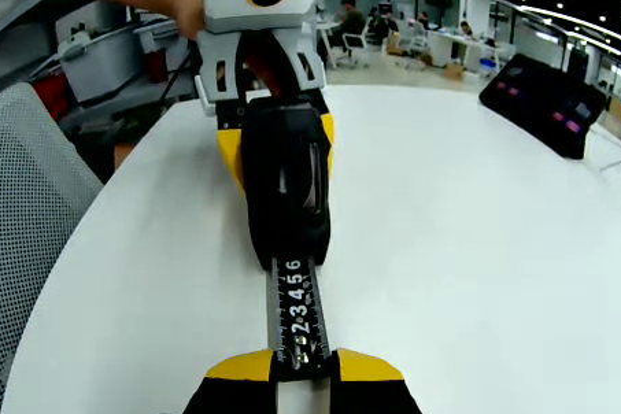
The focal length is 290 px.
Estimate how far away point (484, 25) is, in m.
3.983
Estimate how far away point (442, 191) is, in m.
0.238
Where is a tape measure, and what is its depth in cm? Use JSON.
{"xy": [299, 340], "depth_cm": 11.7}
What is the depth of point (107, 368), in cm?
11.4
